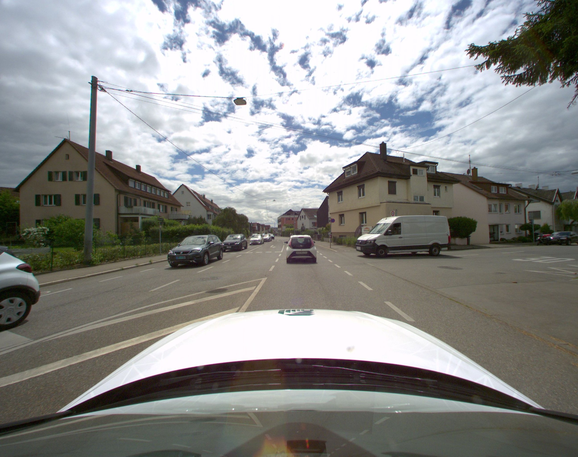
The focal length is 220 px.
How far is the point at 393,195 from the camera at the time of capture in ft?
71.0

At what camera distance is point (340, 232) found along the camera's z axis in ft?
89.3

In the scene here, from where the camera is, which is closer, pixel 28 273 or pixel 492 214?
pixel 28 273

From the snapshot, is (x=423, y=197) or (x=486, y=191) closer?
(x=423, y=197)

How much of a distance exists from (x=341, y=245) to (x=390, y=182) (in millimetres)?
7938

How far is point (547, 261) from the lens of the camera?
35.9 feet

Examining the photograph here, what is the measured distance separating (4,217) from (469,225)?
168 ft

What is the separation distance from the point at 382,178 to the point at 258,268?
55.7 ft

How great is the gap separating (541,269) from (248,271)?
37.6ft

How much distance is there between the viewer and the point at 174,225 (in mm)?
30286

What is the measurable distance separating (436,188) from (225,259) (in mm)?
23900

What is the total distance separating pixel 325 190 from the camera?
28756 millimetres

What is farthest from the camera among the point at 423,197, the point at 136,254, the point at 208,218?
the point at 208,218

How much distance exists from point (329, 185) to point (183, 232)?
1898cm

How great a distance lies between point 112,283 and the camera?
7.02m

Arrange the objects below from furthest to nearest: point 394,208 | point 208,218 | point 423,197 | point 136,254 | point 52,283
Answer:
point 208,218, point 423,197, point 394,208, point 136,254, point 52,283

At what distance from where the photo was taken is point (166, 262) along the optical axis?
12929 millimetres

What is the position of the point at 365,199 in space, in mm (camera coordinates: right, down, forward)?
(7582, -2922, 22756)

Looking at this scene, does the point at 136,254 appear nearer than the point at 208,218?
Yes

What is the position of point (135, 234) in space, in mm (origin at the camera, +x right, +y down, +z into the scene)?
(-19019, 913, 26146)

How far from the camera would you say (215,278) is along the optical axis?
23.9ft

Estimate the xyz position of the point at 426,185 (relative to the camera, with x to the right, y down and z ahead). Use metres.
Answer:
(14.08, -4.36, 22.82)

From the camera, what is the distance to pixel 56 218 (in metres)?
21.9
